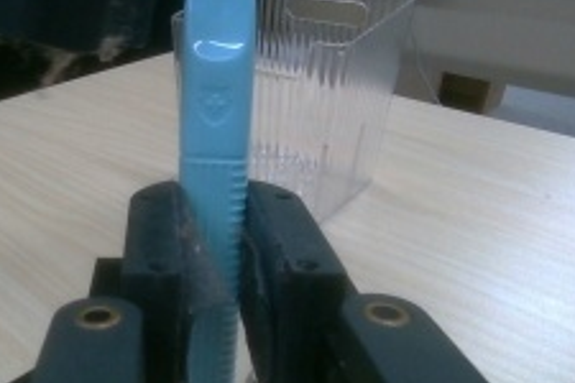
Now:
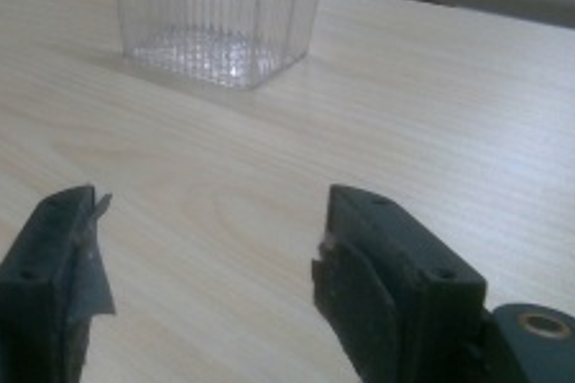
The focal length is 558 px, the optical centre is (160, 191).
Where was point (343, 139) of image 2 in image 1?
[419, 293]
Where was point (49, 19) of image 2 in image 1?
[109, 130]
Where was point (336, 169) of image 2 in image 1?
hidden
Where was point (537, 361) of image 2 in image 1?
on the gripper
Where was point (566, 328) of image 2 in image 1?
on the gripper
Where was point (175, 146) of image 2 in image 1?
hidden
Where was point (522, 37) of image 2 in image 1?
out of view
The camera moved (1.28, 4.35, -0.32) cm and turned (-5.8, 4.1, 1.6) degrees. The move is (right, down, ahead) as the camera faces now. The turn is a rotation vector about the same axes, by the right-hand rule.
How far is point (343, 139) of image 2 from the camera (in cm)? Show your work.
Same point in image 1: (419, 293)
Lens distortion: small
Corrected for the turn = (419, 293) rotated by (5.8, -4.1, -1.6) degrees = (371, 227)
Shift in y = 227 − 139 = 88 px
Pixels from centre = 227 − 191 = 36 px
Depth = (focal length × move down − pixels from centre × move ahead) / shift = (558 × 4.35 − 36 × (-0.32)) / 88 = (2427.3 − (-11.52)) / 88 = 2438.82 / 88 = 27.7 cm
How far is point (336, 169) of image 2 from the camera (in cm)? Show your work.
Same point in image 1: hidden, so can't triangulate
Estimated depth ≈ 25.3 cm
